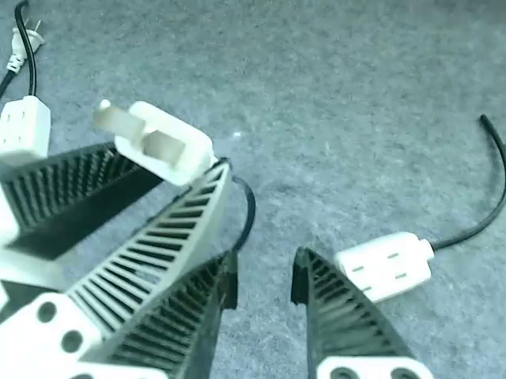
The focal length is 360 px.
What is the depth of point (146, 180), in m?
0.136
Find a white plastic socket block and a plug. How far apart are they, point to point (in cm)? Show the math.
White plastic socket block: at (385, 266), depth ≈ 20.4 cm
Plug: at (153, 138), depth ≈ 10.0 cm
Gap in the image plane ≈ 11.6 cm
Depth gap = 20.4 - 10.0 = 10.4 cm
Straight-line distance = √(gap in the image plane² + depth gap²) = √(11.6² + 10.4²) = 15.6 cm
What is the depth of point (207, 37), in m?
0.299
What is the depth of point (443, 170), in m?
0.240
